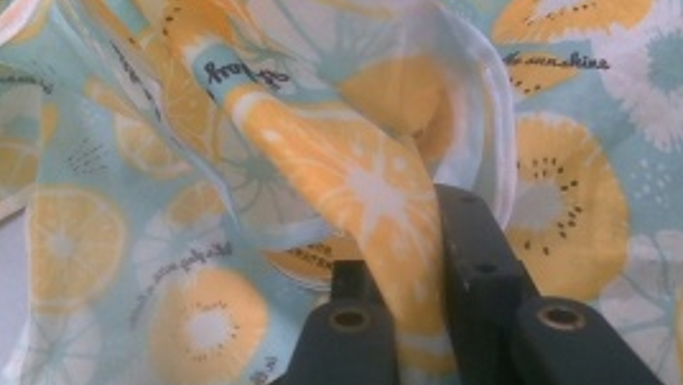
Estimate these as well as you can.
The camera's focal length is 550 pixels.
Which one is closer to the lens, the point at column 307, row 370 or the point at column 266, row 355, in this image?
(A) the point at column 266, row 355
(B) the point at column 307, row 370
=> (B)
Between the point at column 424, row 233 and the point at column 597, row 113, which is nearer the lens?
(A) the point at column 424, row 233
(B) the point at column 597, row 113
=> (A)
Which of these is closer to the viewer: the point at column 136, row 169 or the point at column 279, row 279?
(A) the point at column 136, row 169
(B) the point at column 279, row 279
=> (B)
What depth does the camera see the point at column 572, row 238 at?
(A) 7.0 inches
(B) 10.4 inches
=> (A)
